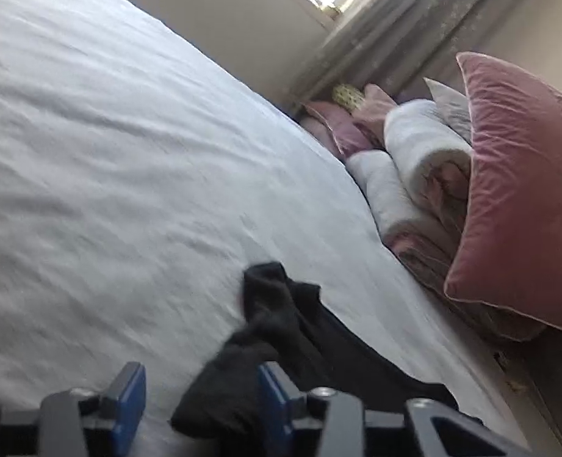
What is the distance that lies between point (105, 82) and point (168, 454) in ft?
1.200

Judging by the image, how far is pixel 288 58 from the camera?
2.198 meters

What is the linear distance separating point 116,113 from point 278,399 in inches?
12.40

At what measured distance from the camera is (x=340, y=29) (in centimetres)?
203.3

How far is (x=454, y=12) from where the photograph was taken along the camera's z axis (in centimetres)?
209.0

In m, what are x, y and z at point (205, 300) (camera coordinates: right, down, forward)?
(-0.041, 0.039, 0.244)

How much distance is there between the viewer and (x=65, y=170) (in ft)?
0.772

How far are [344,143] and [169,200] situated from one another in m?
1.440

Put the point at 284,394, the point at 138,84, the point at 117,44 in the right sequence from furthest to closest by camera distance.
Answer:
1. the point at 117,44
2. the point at 138,84
3. the point at 284,394

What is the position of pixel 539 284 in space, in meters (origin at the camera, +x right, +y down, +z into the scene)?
(0.452, 0.085, 0.695)

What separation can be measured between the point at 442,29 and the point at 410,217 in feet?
5.597

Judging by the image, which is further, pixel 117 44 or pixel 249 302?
pixel 117 44

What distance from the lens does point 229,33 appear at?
2105 mm

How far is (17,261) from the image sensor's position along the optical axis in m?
0.158

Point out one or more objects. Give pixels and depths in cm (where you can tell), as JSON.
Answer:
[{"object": "black garment", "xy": [284, 354]}, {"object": "pink pillow", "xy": [528, 200], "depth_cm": 72.6}]

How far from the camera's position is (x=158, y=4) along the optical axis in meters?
1.987

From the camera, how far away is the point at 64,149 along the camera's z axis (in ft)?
0.823

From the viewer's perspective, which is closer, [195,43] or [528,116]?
[528,116]
